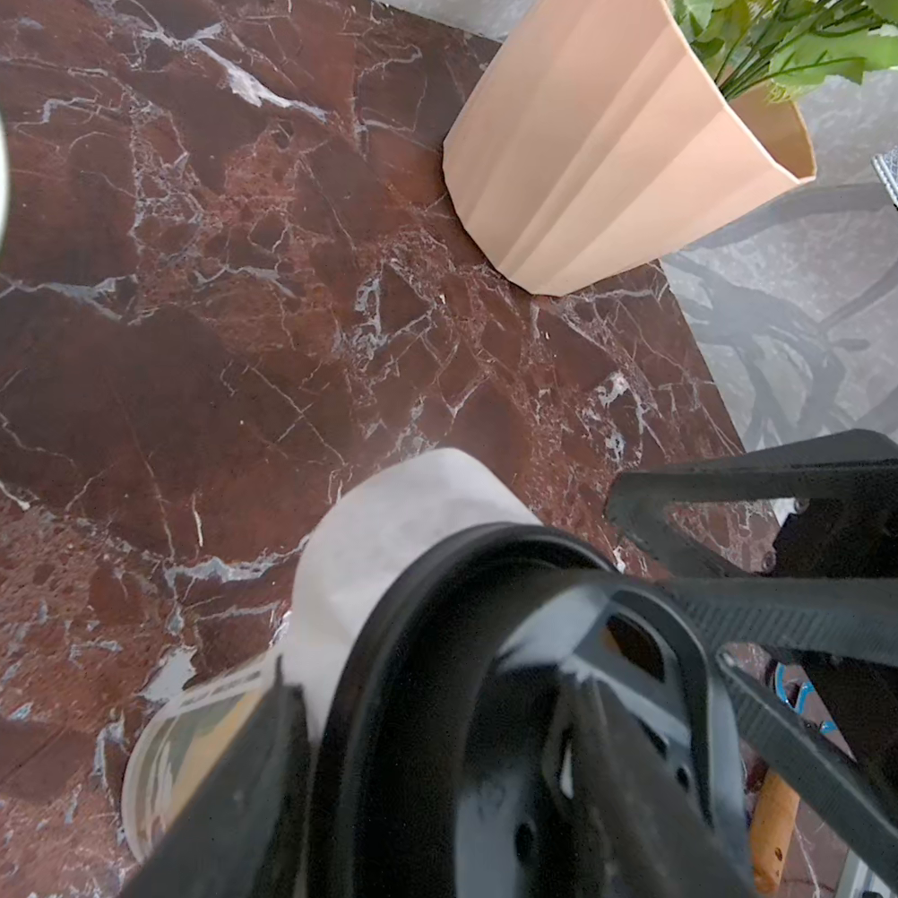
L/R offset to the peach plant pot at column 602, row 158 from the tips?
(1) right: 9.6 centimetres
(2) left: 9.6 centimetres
(1)

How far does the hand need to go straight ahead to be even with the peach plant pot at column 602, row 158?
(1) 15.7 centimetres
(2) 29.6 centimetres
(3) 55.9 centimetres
(2)

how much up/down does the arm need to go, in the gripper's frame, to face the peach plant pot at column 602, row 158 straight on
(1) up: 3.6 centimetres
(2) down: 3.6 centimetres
(1)

